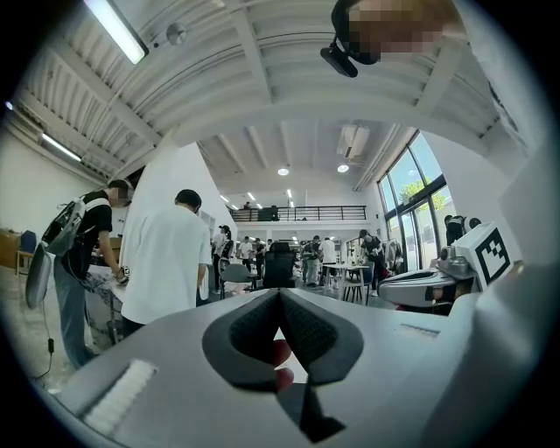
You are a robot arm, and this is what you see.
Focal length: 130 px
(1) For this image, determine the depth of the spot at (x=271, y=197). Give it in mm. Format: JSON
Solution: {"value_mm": 7072}
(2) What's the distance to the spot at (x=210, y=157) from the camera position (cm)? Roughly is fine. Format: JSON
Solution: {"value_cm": 603}
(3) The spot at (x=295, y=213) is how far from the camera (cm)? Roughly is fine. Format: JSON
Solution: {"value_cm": 659}
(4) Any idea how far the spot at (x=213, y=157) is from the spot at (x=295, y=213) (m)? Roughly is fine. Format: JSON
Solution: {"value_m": 5.19}
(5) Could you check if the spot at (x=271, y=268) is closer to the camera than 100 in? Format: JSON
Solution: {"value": true}
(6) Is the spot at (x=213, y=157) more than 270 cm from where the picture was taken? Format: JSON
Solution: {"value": true}
